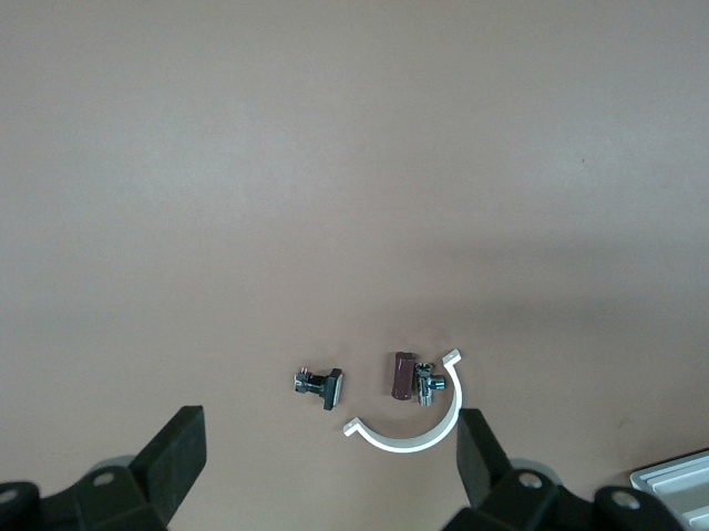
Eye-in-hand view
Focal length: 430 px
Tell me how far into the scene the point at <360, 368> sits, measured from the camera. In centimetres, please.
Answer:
~61.2 cm.
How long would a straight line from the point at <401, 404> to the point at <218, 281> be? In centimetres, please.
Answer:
~31.3 cm.
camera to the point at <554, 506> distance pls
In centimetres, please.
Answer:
~9.8 cm.
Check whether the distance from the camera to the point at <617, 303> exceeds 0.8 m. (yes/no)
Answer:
No.
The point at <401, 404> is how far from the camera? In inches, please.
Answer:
~24.4 in.
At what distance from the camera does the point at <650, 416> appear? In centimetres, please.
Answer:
~61.9 cm.
